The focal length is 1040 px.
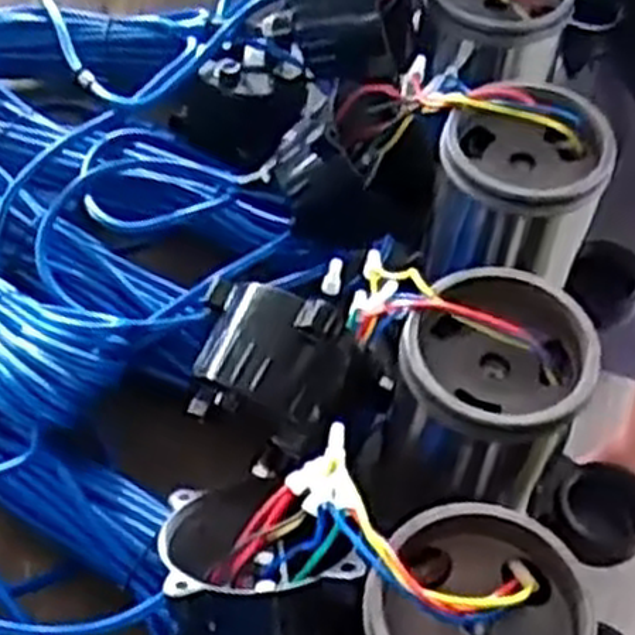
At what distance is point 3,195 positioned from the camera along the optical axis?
0.709m

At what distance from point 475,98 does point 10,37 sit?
41.4 centimetres

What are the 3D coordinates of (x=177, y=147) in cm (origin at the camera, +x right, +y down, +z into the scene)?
(-10.6, -12.7, 78.1)

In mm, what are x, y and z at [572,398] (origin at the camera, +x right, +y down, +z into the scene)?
(114, 37, 477)

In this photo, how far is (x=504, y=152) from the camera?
59.6 cm

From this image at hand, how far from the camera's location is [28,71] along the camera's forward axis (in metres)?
0.816

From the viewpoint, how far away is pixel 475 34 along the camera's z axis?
2.086 ft

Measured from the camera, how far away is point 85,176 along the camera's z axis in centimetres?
72.0

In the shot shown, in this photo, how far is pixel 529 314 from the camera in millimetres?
516

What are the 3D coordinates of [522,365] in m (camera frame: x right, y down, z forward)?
(0.098, 0.024, 0.509)

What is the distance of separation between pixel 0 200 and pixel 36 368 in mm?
167

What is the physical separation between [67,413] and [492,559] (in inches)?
10.43

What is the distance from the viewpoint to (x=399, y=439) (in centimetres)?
62.4

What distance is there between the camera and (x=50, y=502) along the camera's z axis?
592 mm

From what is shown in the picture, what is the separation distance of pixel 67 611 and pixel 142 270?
0.759ft

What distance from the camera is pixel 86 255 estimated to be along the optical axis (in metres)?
0.699

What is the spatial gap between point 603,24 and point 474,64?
0.844ft
